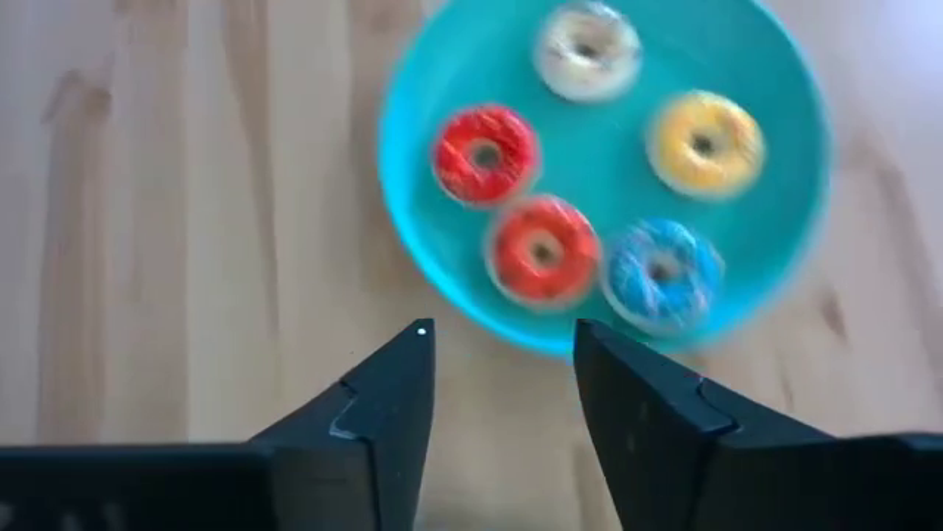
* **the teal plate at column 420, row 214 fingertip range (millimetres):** 133
